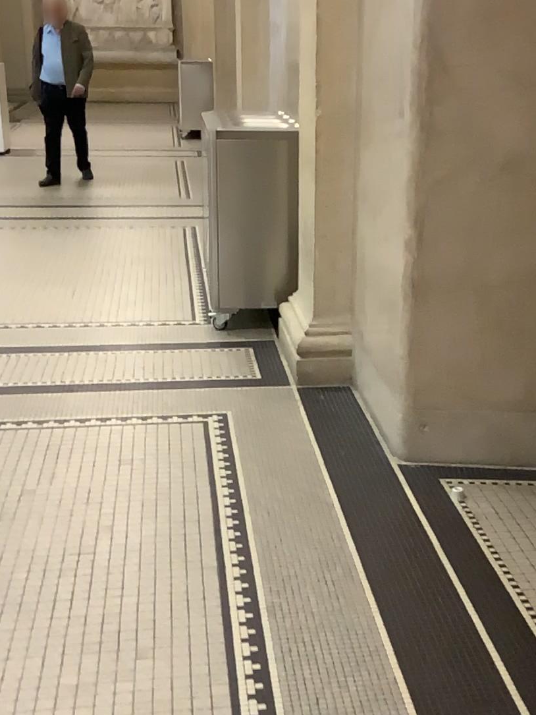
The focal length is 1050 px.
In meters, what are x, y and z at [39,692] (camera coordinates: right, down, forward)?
(-0.54, 0.78, 2.47)

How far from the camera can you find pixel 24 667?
8.40 ft

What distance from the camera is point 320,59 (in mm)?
4530

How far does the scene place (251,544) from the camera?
3163 millimetres

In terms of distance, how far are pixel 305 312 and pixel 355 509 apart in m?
1.53

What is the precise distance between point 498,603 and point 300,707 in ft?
2.37

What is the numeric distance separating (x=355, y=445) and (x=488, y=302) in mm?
759

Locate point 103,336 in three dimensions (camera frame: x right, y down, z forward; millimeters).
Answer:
(-771, -96, 4993)

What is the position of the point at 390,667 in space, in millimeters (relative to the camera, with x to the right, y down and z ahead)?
(300, 766, 2556)

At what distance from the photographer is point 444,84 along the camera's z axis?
3357mm

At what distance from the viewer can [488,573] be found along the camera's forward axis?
9.88 feet

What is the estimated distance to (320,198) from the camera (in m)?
4.63

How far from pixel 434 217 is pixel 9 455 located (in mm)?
1735

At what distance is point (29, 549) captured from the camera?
314cm

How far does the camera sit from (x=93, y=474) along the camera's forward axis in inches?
144

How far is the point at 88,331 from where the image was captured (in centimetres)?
503

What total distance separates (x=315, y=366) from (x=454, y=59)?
1.71m
